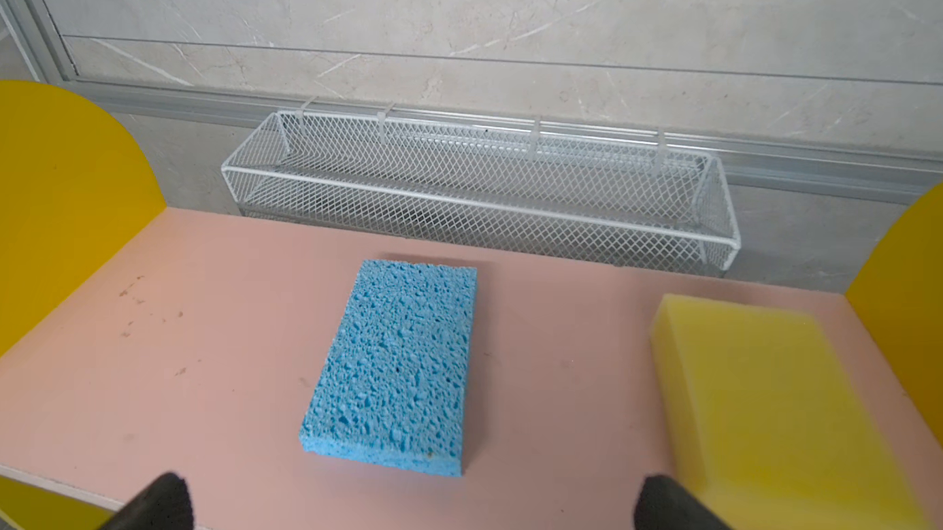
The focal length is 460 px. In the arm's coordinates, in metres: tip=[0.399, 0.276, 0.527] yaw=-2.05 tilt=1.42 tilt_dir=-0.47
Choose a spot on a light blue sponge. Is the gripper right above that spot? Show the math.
Light blue sponge: pixel (383, 414)
Where the gripper would land: below the image
Error right in the image ≈ -0.016 m
Error up in the image ≈ 0.080 m
Image right, in the arm's axes = (cos(yaw), sin(yaw)) = (cos(-2.05), sin(-2.05)) = (-0.461, -0.887)
Image up, in the arm's axes = (-sin(yaw), cos(yaw)) = (0.887, -0.461)
Move = error right × image right + error up × image up = -0.016 × (-0.461, -0.887) + 0.080 × (0.887, -0.461) = (0.078, -0.023) m
Target = tip + move = (0.399, 0.276) + (0.078, -0.023) = (0.477, 0.253) m
Length of the move = √(0.078² + (-0.023)²) = 0.081 m
Lined up (within 0.02 m)? 0.081 ≥ 0.02, so no
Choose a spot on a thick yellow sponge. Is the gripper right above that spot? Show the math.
Thick yellow sponge: pixel (786, 462)
Where the gripper would land: below the image
Error right in the image ≈ 0.140 m
Error up in the image ≈ 0.045 m
Image right, in the arm's axes = (cos(yaw), sin(yaw)) = (cos(-2.05), sin(-2.05)) = (-0.461, -0.887)
Image up, in the arm's axes = (-sin(yaw), cos(yaw)) = (0.887, -0.461)
Move = error right × image right + error up × image up = 0.140 × (-0.461, -0.887) + 0.045 × (0.887, -0.461) = (-0.025, -0.145) m
Target = tip + move = (0.399, 0.276) + (-0.025, -0.145) = (0.374, 0.131) m
Length of the move = √((-0.025)² + (-0.145)²) = 0.147 m
Lined up (within 0.02 m)? 0.147 ≥ 0.02, so no
